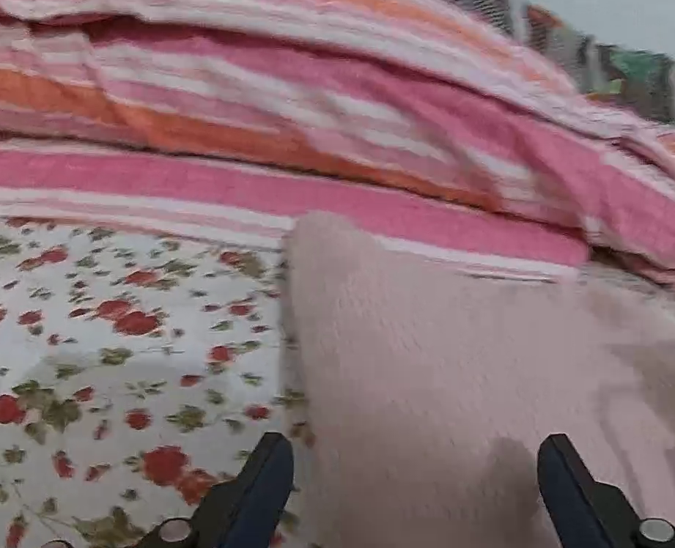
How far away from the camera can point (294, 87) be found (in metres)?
0.347

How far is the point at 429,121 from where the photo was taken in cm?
36.4

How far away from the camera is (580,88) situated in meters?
0.485

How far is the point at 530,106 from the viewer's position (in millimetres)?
368

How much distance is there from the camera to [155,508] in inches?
5.23

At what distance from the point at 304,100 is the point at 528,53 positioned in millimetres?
283

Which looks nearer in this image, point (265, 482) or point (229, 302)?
point (265, 482)

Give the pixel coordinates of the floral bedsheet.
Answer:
[20, 388]

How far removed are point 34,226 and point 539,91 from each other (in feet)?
1.458

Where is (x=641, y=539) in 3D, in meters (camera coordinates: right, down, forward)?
(0.051, 0.046, 0.054)

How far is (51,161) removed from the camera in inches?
13.31

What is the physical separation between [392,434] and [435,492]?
24 millimetres

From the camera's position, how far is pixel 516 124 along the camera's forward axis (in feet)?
1.200

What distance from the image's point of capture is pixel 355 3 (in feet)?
1.145

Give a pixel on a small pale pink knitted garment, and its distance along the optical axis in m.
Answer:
(459, 403), 0.139 m

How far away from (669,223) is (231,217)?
45.4 centimetres

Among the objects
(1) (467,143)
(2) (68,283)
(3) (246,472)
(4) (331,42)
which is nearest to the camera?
(3) (246,472)

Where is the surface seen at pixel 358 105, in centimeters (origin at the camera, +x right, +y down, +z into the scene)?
(1.3, -14.0, 35.7)

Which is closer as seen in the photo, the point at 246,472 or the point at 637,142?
the point at 246,472
